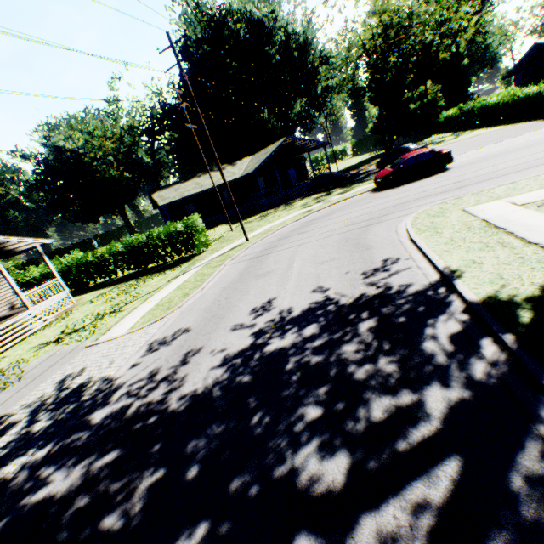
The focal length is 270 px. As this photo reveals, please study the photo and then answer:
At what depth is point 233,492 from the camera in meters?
3.69

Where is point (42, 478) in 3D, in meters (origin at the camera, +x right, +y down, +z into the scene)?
(-4.27, 3.86, 5.07)

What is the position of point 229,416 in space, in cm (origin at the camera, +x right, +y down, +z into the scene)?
(-78, 263, 493)

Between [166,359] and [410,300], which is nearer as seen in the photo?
[410,300]

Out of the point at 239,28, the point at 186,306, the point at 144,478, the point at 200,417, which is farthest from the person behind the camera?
the point at 239,28

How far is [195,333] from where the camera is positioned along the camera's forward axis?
8.44m

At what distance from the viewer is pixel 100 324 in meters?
12.5

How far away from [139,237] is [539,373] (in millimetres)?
22439

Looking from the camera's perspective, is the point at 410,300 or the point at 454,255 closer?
the point at 410,300

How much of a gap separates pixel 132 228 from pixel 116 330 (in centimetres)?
6522

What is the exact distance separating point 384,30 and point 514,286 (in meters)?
38.6

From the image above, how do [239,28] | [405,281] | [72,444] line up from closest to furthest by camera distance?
[72,444]
[405,281]
[239,28]

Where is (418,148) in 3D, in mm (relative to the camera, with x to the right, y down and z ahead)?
(13603, -11474, 25234)

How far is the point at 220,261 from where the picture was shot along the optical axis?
15.7 m

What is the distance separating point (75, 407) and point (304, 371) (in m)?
6.03

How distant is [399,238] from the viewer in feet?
32.7

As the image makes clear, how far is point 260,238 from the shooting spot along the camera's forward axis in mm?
17703

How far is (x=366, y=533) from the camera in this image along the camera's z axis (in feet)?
9.37

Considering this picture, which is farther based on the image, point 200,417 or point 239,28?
point 239,28

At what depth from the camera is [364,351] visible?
5.30m

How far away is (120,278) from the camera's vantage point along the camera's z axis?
22.6 metres

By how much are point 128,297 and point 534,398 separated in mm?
16705

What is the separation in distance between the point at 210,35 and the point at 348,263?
47.3 meters
